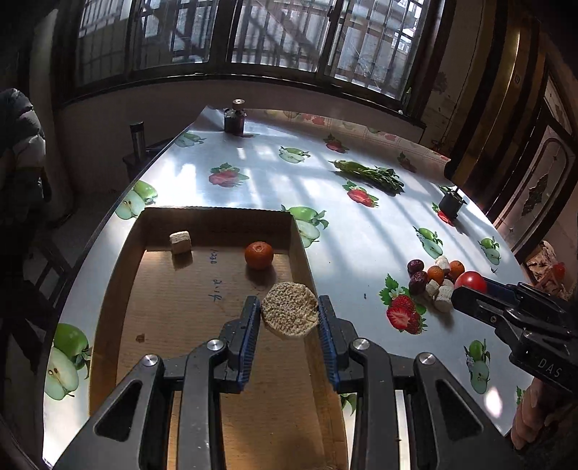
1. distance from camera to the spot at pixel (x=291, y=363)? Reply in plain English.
It's about 0.191m away.
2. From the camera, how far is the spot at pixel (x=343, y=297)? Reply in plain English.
Looks like 0.259m.
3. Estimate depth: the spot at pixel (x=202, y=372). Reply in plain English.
The spot at pixel (x=202, y=372) sits about 0.062m away.
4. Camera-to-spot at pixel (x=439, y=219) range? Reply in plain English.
The spot at pixel (x=439, y=219) sits about 0.453m away.
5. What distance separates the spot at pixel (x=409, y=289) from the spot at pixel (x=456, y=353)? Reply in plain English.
Just about 0.127m.
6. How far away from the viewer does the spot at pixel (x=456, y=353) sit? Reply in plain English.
The depth is 0.216m.
